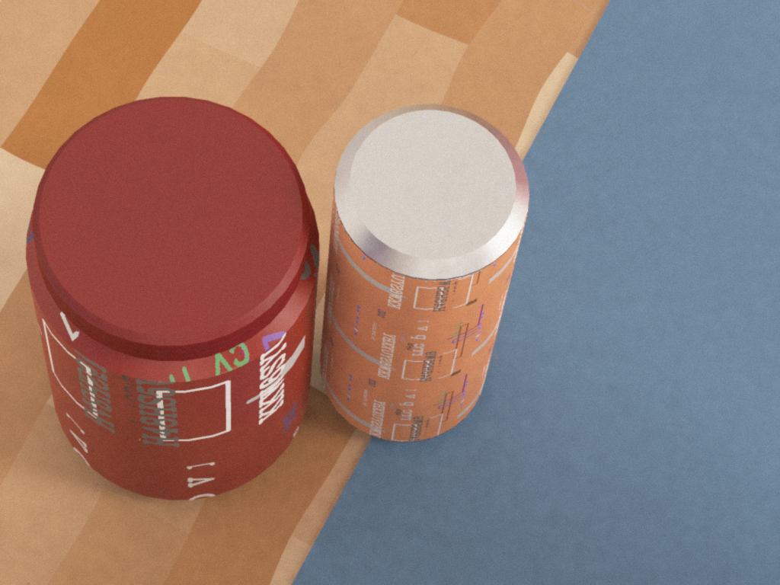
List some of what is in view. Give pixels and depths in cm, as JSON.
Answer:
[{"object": "can", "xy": [418, 269], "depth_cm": 62.8}]

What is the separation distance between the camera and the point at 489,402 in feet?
2.477

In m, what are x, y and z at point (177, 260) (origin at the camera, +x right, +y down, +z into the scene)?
(-0.057, -0.008, 0.633)

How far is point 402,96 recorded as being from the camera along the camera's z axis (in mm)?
800

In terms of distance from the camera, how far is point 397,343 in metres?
0.671

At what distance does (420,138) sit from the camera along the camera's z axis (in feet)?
2.103

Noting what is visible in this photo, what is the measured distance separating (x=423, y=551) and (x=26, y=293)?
154mm

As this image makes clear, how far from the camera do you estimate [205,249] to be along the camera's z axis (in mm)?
635

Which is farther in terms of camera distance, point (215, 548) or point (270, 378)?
point (215, 548)

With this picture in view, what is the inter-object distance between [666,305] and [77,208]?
0.731 feet

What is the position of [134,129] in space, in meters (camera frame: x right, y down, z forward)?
(-0.070, -0.045, 0.648)

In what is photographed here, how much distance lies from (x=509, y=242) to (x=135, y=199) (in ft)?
0.335

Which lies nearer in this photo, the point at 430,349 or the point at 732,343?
the point at 430,349

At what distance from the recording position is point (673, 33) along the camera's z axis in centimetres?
81.4

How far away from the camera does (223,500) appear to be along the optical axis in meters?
0.738

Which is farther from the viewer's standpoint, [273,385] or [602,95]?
[602,95]

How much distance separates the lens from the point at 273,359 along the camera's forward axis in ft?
2.154

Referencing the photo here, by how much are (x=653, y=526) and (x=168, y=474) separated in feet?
0.506
